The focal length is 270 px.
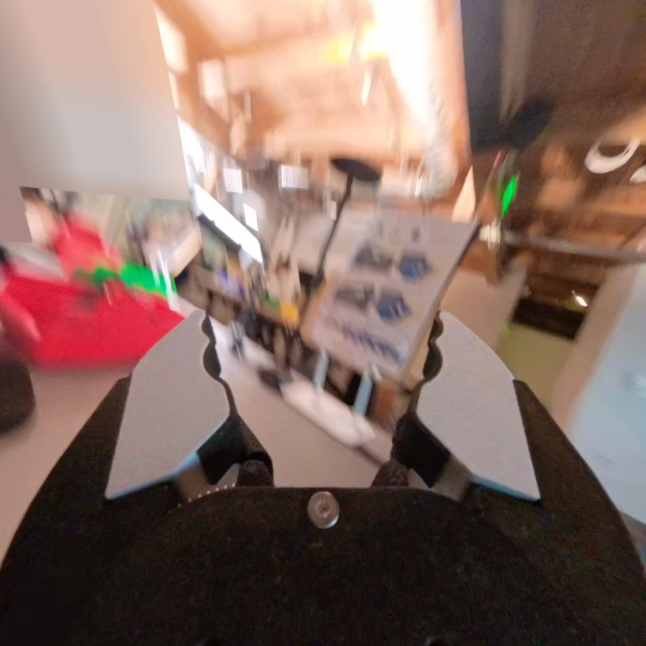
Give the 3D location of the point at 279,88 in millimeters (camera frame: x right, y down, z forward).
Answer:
(-600, -3224, 3734)

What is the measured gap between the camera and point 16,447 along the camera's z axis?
0.935ft

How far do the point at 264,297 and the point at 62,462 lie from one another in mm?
3078

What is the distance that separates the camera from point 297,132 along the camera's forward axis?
4.245 metres

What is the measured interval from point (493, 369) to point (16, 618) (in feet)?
0.378

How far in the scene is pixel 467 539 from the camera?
46 mm

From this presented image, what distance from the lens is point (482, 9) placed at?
1.378 m

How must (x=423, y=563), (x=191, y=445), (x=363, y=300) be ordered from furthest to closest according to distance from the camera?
1. (x=363, y=300)
2. (x=191, y=445)
3. (x=423, y=563)

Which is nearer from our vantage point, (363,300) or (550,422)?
(550,422)

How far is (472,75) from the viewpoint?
1.552 metres

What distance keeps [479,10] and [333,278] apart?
1.712 metres

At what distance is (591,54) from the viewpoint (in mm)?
2048

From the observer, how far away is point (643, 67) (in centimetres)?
201.1

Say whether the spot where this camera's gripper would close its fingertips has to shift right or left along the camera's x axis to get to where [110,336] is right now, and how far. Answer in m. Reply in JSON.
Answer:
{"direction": "left", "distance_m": 0.389}

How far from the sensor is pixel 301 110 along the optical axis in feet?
13.046

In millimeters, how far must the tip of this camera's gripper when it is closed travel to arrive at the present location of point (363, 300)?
576

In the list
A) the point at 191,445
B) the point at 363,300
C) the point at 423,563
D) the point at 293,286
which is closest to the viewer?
the point at 423,563

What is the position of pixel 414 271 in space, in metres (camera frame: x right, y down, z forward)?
(0.227, -0.129, 0.677)

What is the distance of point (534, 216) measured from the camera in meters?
4.240

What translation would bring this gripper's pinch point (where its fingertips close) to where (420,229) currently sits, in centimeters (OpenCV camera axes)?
(25.8, -23.9, 57.4)

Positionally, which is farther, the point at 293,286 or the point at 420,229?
the point at 293,286

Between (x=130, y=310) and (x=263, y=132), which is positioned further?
(x=263, y=132)

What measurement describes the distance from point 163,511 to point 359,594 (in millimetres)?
39

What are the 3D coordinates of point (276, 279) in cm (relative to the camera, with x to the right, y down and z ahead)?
(-73.6, -69.3, 428.0)

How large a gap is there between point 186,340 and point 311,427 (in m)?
0.542

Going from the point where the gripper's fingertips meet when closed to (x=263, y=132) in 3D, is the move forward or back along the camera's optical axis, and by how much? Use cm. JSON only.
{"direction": "forward", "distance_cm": 457.0}

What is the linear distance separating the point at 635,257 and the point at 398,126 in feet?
10.739
